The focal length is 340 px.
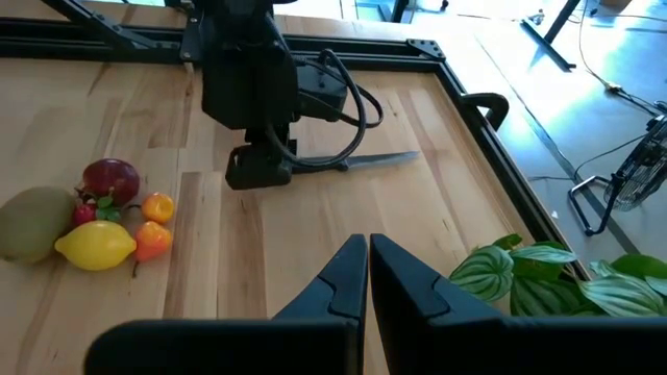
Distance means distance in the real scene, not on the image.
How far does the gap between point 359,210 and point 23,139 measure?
39.2cm

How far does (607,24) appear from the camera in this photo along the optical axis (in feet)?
10.855

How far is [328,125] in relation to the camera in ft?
1.573

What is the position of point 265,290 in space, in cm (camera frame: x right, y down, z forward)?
(-7.0, 9.7, 31.6)

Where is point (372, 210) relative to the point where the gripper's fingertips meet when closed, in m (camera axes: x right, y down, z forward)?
(0.028, 0.010, 0.287)

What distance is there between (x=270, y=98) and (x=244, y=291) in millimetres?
182

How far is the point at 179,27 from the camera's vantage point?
56.9 cm

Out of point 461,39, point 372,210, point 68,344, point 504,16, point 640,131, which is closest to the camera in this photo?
point 68,344

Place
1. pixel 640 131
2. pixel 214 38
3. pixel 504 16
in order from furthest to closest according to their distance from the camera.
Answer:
pixel 504 16 → pixel 640 131 → pixel 214 38

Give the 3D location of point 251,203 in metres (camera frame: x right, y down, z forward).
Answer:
(-0.098, 0.019, 0.376)

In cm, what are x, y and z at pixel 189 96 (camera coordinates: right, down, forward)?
(-21.2, -12.7, 47.0)

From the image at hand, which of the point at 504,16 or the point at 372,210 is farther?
the point at 504,16

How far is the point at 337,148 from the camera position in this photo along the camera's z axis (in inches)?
17.83

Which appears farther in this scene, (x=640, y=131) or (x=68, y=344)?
(x=640, y=131)

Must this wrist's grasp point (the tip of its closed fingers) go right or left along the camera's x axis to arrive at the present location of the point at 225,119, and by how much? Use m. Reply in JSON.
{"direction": "left", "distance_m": 0.089}

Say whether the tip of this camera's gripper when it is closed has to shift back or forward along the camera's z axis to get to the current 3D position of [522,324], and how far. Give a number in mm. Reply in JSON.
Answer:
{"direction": "back", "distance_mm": 75}

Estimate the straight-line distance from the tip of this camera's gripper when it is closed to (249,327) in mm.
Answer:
78

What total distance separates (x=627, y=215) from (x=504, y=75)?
3.963 feet

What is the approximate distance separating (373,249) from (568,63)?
129.35 inches

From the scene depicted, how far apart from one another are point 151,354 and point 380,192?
0.387m

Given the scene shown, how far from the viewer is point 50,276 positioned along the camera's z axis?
0.293 meters

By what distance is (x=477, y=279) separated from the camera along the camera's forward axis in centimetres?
28.4

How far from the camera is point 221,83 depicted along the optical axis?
0.215 meters

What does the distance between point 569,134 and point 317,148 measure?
7.161ft

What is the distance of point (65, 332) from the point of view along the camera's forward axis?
268 millimetres

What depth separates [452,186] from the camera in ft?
1.444

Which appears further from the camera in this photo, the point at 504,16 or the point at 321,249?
the point at 504,16
